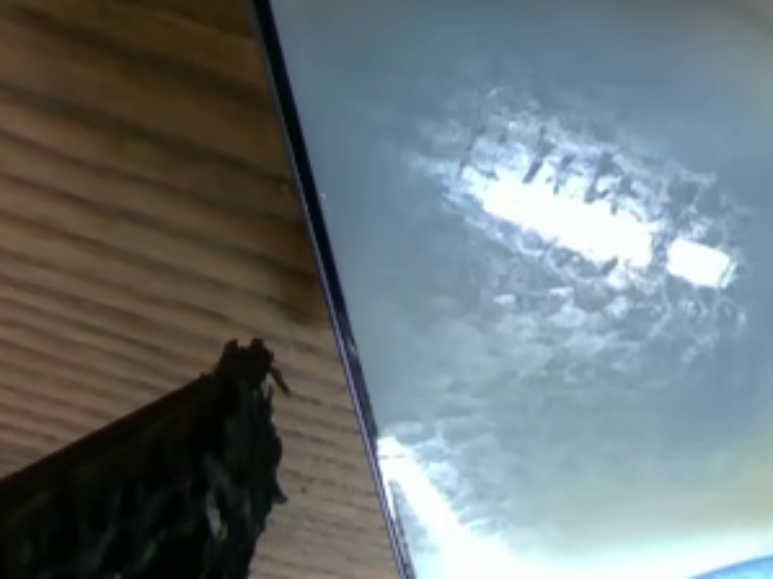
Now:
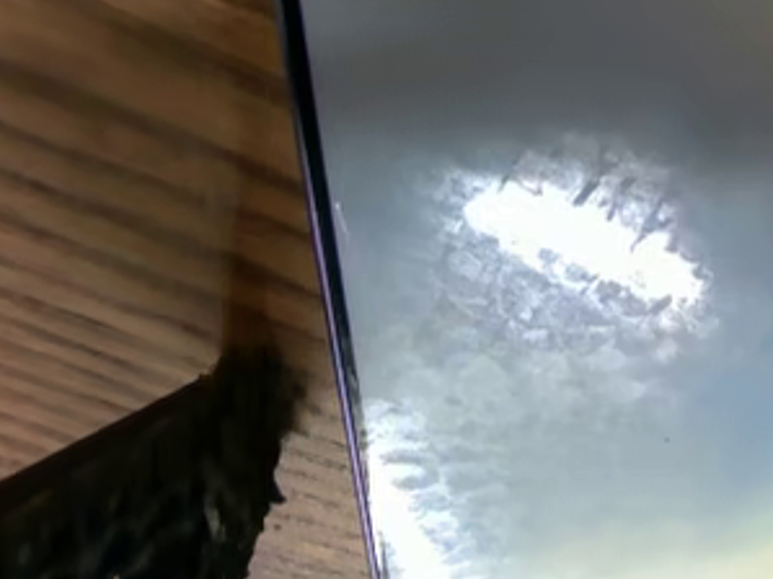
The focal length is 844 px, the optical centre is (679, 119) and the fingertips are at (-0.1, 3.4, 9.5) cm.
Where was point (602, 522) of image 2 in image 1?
[585, 463]
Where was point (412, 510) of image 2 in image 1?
[417, 462]
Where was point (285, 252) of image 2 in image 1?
[289, 242]
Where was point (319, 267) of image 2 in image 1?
[314, 254]
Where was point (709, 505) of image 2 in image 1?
[674, 444]
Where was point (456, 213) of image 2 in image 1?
[424, 197]
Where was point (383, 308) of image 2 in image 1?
[371, 285]
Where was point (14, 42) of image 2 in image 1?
[43, 75]
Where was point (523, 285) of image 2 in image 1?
[489, 256]
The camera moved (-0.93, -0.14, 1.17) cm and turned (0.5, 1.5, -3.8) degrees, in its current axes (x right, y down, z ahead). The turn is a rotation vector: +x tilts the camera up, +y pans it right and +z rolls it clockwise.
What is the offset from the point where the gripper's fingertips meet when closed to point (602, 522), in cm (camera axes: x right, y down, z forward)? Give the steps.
Same point in image 1: (585, 463)
Lens distortion: small
Without the rotation = (585, 463) rotated by (-0.5, -1.5, 3.8) degrees = (539, 465)
Parallax in x = 539 − 602 = -63 px
Pixels from centre = 539 − 679 = -140 px
Depth = (focal length × move right − pixels from centre × move ahead) / parallax = (844 × (-0.93) − (-140) × 1.17) / (-63) = (-784.92 − (-163.8)) / (-63) = -621.12 / (-63) = 9.9 cm
Right of the camera = (x − centre x) × depth / focal length = (602 − 679) × 9.9 / 844 = -0.9 cm
Down from the camera = (y − centre y) × depth / focal length = (522 − 119) × 9.9 / 844 = 4.7 cm
Offset = (right, down, depth) − fingertips = (-0.9, 4.7, 9.9) − (-0.1, 3.4, 9.5) = (-0.8, 1.3, 0.4) cm
Would closing now pinch that exact spot? maybe
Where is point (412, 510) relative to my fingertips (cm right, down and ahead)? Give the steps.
Same point in image 1: (417, 462)
Lens distortion: small
Without the rotation = (417, 462) rotated by (-0.5, -1.5, 3.8) degrees = (369, 455)
Parallax in y = 455 − 510 = -55 px
Pixels from centre = 455 − 119 = 336 px
Depth = (focal length × move down − pixels from centre × move ahead) / parallax = (844 × (-0.14) − 336 × 1.17) / (-55) = (-118.16 − 393.12) / (-55) = -511.28 / (-55) = 9.3 cm
Right of the camera = (x − centre x) × depth / focal length = (412 − 679) × 9.3 / 844 = -2.9 cm
Down from the camera = (y − centre y) × depth / focal length = (510 − 119) × 9.3 / 844 = 4.3 cm
Offset = (right, down, depth) − fingertips = (-2.9, 4.3, 9.3) − (-0.1, 3.4, 9.5) = (-2.8, 0.9, -0.2) cm
Would closing now pinch that exact spot? maybe
